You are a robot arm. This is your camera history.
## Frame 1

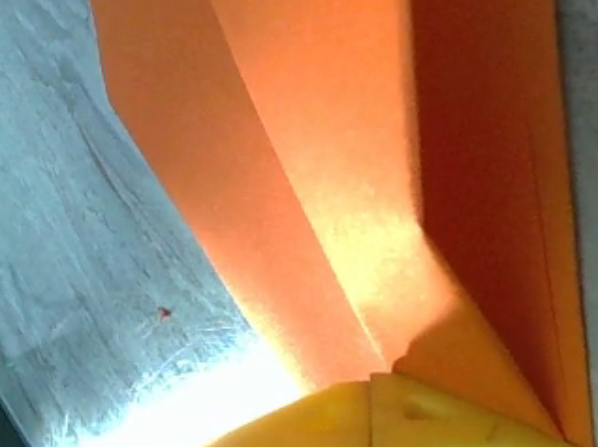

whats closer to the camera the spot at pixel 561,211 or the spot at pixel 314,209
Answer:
the spot at pixel 561,211
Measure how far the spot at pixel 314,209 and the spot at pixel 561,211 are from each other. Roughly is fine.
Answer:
4cm
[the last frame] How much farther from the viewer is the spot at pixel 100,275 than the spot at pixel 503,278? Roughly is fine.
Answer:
11cm
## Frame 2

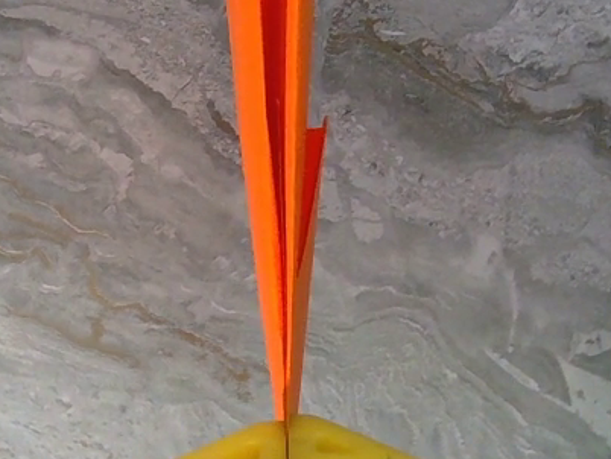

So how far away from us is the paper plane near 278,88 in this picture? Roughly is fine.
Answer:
8cm
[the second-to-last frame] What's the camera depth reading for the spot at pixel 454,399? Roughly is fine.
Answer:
8cm
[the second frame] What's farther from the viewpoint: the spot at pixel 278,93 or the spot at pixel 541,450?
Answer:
the spot at pixel 541,450
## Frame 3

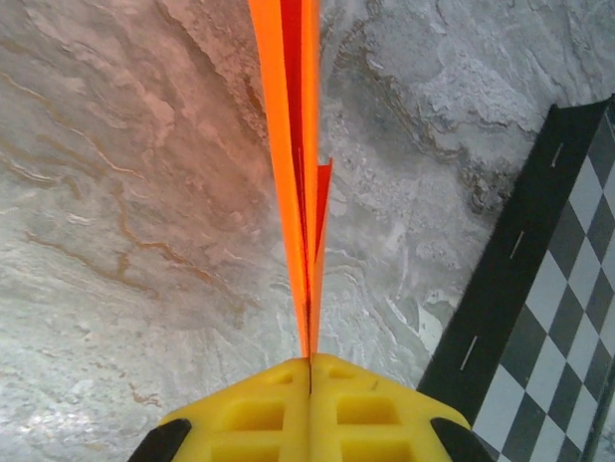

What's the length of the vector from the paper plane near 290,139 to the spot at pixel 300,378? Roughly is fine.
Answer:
5cm
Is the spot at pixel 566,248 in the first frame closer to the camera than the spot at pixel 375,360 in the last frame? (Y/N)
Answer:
Y
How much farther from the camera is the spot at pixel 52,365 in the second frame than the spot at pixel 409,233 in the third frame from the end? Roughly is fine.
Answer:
11cm
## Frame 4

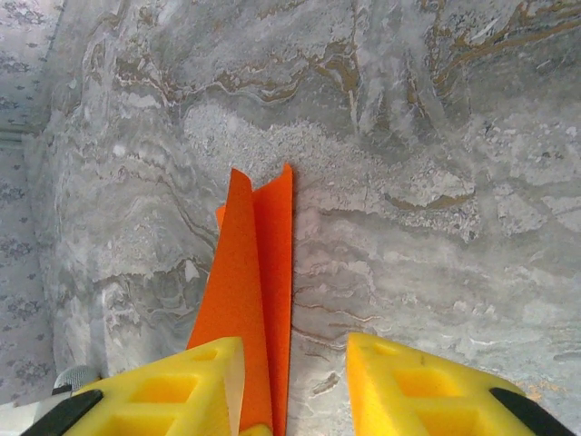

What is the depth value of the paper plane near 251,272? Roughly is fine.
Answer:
21cm
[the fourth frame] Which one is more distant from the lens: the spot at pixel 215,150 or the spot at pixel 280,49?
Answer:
the spot at pixel 215,150
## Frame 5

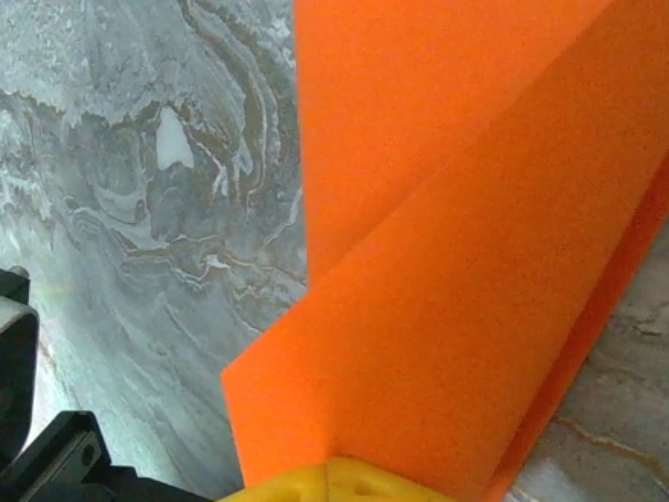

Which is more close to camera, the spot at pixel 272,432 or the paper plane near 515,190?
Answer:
the paper plane near 515,190
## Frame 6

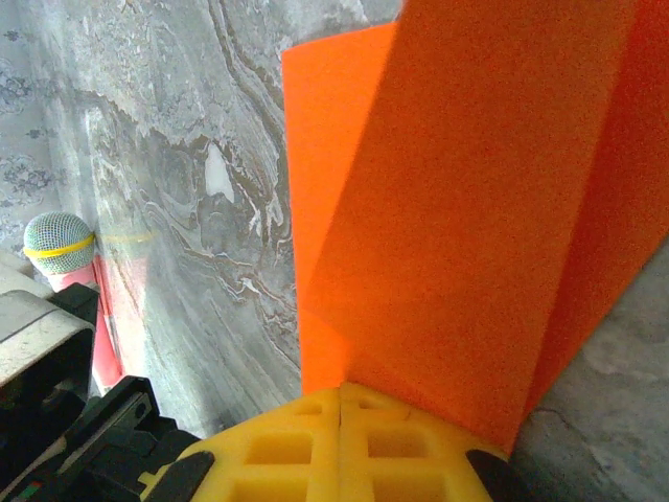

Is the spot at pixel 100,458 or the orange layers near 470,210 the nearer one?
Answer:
the orange layers near 470,210
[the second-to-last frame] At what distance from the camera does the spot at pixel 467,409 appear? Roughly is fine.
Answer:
9cm
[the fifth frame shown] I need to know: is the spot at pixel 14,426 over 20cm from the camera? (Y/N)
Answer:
N
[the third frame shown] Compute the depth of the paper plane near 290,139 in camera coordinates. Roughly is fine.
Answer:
8cm
